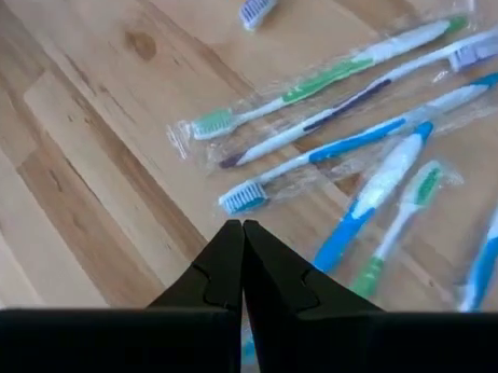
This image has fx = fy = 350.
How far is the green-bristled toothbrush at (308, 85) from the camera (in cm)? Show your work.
Physical size ≈ 19.8 cm
Endpoints: (193, 134), (466, 20)
Size in the image = √((466 − 193)² + (134 − 20)²) = 296 px
Depth = focal length × physical size / size in the image = 350 × 19.8 / 296 = 23.4 cm
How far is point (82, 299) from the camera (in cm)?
26.5
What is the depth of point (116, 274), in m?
0.261
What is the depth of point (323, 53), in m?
0.249
